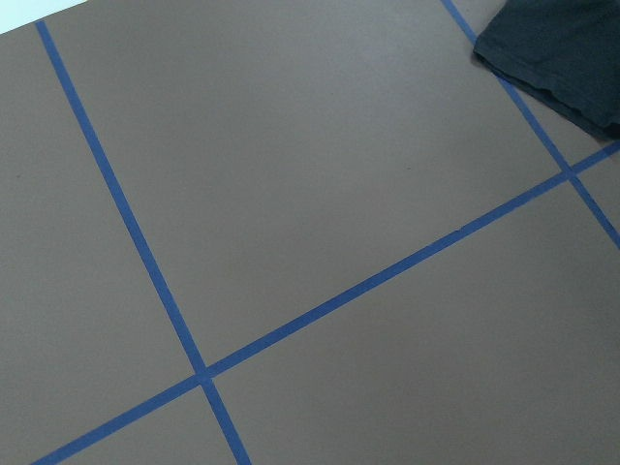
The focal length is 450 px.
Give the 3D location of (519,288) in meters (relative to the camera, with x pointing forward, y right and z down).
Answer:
(0.420, 0.195, 0.049)

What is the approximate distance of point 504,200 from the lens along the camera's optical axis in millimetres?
442

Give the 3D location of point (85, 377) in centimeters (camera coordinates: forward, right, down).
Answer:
(38.0, -19.0, 12.0)

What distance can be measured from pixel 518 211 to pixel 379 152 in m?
0.147

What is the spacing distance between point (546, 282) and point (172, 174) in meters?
0.368

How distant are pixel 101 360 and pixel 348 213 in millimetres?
254

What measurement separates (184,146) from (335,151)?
0.147 meters

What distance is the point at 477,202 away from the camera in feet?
1.442

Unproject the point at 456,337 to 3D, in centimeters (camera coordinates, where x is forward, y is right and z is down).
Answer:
(40.5, 13.2, 9.2)

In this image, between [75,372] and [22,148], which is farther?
[22,148]

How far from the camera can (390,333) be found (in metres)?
0.403

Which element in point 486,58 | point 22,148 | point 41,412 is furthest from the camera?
point 486,58

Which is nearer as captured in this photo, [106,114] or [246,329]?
[246,329]

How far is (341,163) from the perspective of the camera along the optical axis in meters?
0.442

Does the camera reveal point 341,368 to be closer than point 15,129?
Yes

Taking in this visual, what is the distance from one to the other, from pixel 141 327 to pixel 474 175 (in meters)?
0.343

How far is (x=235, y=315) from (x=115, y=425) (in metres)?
0.131

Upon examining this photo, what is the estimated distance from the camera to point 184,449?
371 mm

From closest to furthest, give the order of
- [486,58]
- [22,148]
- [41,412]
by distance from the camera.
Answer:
[41,412] < [22,148] < [486,58]

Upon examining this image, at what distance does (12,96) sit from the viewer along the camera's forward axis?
442 mm

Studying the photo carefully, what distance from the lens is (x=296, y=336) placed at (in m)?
0.398

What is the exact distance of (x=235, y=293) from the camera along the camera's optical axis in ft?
1.328

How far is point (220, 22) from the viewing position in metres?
0.475
